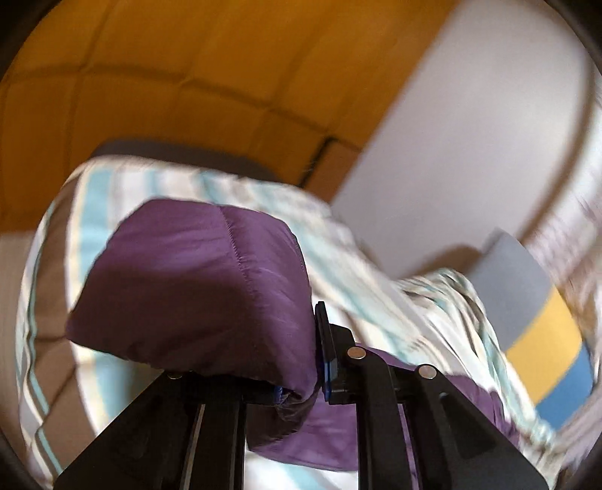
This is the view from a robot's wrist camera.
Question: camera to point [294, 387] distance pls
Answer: 0.065 meters.

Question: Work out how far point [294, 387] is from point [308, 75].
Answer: 1.107 meters.

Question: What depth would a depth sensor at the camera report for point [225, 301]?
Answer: 0.069 meters.

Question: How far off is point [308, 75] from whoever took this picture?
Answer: 0.810 meters.

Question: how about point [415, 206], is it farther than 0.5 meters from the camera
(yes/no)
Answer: Yes.

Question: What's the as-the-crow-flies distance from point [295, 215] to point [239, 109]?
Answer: 0.618 meters.

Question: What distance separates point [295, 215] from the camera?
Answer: 0.487 meters.

